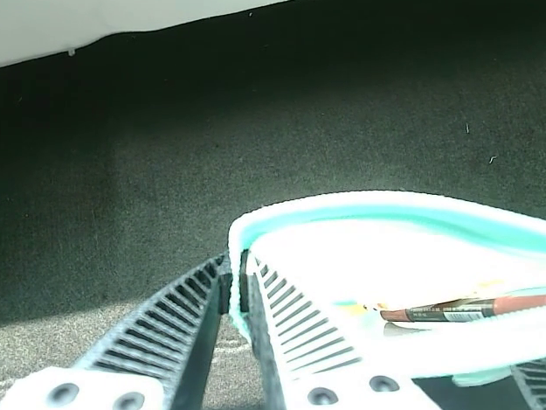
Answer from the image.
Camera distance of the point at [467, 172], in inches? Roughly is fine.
10 in.
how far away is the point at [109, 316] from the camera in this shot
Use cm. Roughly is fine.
27 cm.
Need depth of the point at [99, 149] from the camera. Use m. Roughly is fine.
0.27 m.
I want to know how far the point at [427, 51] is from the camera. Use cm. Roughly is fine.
25 cm.
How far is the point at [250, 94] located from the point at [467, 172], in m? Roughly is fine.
0.15 m.
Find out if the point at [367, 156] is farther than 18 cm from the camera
Yes.
